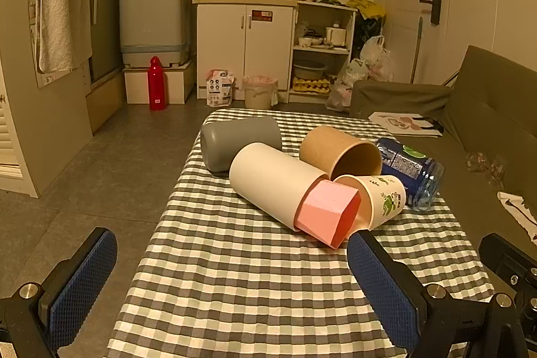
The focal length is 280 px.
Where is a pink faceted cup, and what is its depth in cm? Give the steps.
Location: (329, 213)
Opposite edges: (314, 237), (342, 184)
Size in the image = sqrt((342 - 314)^2 + (237 - 184)^2) = 60 px
Physical size ≈ 5.8 cm
Depth = focal length * physical size / size in the image = 280 * 5.8 / 60 = 27.1 cm
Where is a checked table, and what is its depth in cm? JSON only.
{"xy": [242, 319], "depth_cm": 20.5}
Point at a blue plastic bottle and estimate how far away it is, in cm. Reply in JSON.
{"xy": [414, 172], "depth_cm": 30.9}
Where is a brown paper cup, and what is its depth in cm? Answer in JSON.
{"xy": [340, 149], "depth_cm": 30.8}
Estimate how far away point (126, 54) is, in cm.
193.6
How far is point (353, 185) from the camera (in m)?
0.276
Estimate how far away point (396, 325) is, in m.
0.062
